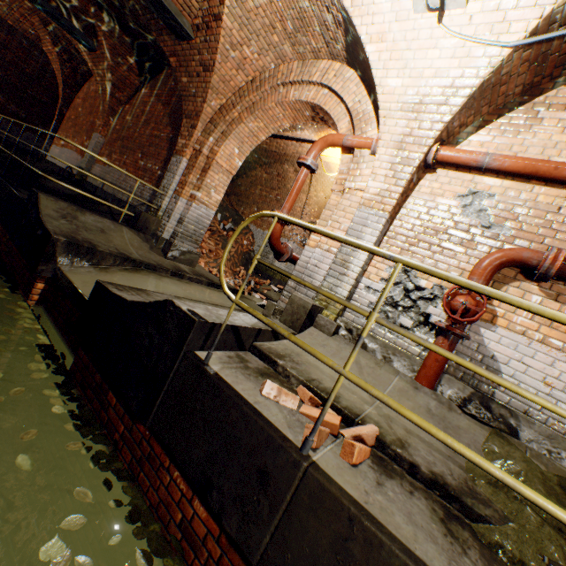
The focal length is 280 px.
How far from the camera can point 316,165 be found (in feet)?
15.5

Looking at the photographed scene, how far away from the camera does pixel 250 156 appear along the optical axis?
1138cm

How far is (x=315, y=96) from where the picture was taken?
17.2 feet

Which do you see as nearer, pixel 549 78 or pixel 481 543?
pixel 481 543

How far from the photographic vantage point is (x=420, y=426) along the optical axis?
4.72 feet

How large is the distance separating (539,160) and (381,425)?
132 inches

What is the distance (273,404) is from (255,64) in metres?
6.52

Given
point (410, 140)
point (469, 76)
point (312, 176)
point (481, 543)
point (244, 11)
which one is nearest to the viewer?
point (481, 543)

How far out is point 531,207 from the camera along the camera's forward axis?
323 cm

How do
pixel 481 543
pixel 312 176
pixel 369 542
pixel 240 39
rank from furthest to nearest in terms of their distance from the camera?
pixel 312 176
pixel 240 39
pixel 481 543
pixel 369 542

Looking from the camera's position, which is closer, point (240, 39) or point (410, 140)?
point (410, 140)

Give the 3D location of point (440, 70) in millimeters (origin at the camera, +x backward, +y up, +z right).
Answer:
(-3389, 2547, 1890)

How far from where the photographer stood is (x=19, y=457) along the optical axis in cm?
213

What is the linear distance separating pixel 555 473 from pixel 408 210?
10.3 feet

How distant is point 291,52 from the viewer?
5430 mm

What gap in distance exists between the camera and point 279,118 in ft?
20.3

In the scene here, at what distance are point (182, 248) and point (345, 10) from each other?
16.7 feet

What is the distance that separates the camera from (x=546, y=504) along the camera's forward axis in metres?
1.16

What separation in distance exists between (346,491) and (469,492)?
111 cm

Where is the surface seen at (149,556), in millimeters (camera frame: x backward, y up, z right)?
(-1921, -1858, -903)

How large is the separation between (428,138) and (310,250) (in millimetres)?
2184

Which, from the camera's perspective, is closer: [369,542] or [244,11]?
[369,542]

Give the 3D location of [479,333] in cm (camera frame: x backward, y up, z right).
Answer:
(-323, -58, 225)
